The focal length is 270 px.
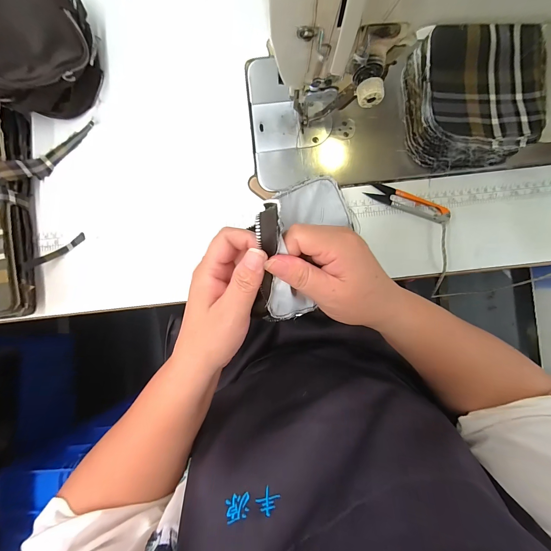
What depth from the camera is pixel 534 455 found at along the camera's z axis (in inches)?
7.87

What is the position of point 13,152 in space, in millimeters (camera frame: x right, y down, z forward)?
(-314, -148, 333)

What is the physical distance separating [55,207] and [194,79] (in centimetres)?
25.6

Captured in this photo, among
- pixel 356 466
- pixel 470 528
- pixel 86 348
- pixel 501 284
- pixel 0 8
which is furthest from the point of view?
pixel 501 284

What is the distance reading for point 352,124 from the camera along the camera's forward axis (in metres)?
0.341

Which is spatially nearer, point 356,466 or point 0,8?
point 356,466

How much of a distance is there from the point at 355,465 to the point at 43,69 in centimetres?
50.5

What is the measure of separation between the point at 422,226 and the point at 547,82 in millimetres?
193

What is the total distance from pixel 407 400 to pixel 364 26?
0.304 meters

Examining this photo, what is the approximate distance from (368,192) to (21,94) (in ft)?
1.399

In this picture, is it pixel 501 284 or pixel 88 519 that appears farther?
pixel 501 284

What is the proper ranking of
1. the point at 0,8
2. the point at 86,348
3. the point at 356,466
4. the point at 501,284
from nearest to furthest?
the point at 356,466 < the point at 0,8 < the point at 86,348 < the point at 501,284

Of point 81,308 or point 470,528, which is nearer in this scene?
point 470,528

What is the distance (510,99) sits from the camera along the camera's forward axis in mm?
290

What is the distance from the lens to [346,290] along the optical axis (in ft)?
0.680

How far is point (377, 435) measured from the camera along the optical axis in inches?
8.33

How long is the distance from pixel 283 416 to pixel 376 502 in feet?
0.397

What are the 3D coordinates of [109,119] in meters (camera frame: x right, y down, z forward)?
(-0.217, -0.205, 0.362)

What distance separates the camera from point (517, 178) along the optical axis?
326mm

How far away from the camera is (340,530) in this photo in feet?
0.507

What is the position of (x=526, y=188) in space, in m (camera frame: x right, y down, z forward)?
(0.303, -0.104, 0.323)

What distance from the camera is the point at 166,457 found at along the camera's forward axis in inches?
9.78

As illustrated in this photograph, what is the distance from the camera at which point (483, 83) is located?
29.4cm
